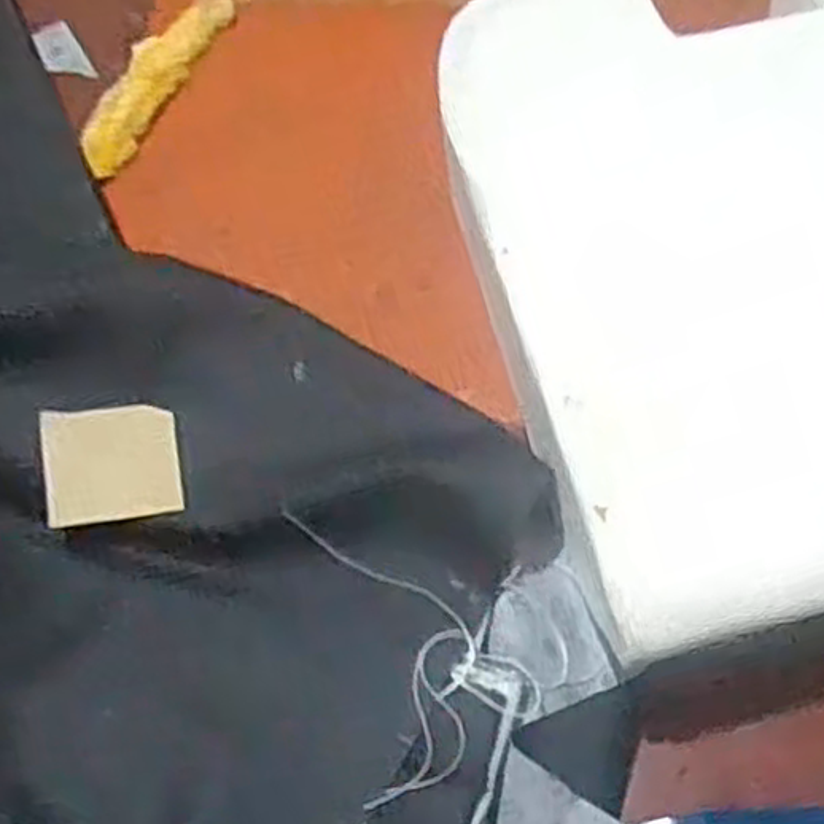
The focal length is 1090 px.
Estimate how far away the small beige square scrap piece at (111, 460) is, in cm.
71.8
